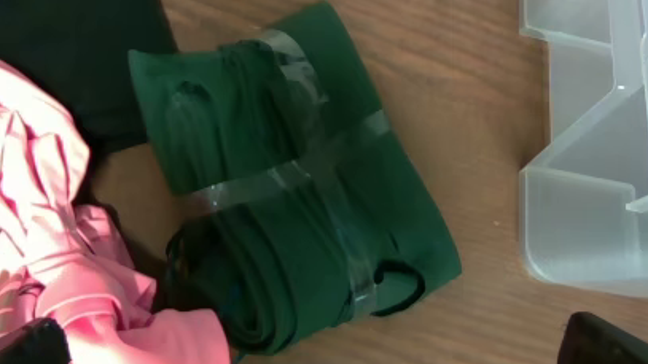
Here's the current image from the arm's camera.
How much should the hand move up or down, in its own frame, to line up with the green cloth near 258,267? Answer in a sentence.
Move the gripper 7.4 cm down.
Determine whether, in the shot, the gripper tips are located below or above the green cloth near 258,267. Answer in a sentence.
In the shot, the gripper tips are below the green cloth near 258,267.
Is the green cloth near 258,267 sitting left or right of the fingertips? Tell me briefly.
Confirmed: left.
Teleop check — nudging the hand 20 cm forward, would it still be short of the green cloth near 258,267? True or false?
false
